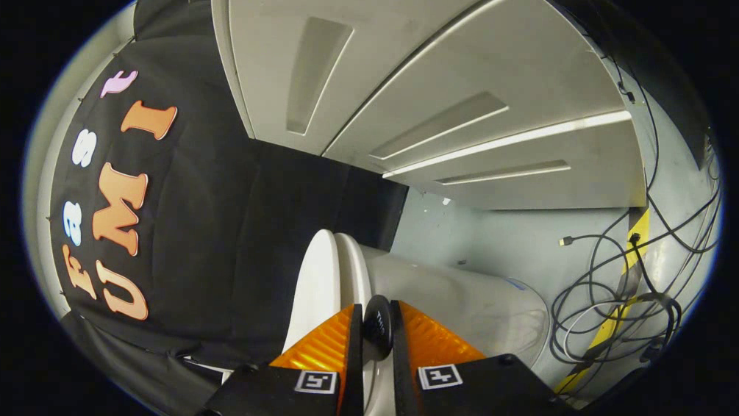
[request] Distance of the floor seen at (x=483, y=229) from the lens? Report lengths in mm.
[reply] Roughly 648 mm
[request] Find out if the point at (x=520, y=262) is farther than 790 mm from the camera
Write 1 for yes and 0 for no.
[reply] 0
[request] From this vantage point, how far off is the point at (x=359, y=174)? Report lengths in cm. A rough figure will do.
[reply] Roughly 111 cm
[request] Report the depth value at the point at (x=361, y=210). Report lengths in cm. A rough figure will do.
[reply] Roughly 116 cm
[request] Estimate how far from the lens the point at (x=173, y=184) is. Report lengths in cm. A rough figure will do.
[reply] Roughly 75 cm
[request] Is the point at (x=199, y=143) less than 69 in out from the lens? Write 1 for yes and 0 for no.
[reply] 1
